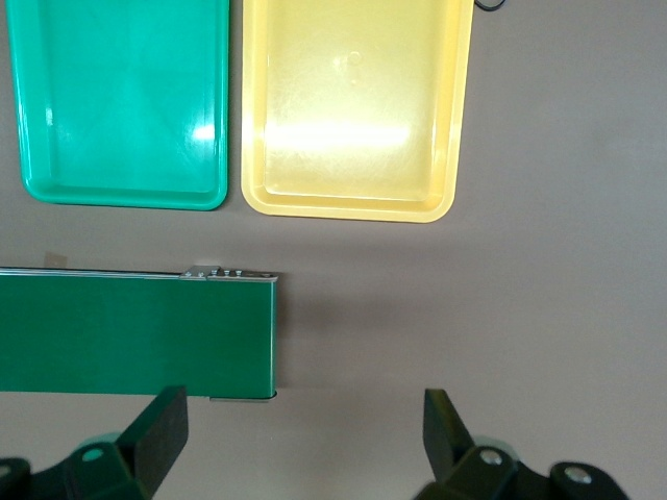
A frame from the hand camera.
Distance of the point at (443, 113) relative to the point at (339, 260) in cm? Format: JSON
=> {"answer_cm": 23.0}
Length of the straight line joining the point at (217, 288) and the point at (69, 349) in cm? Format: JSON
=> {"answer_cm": 19.9}
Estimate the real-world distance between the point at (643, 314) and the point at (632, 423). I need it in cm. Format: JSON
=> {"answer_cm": 17.0}
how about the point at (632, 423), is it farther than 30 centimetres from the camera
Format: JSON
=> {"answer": true}
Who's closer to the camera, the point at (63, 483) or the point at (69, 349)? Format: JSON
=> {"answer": "point at (63, 483)"}
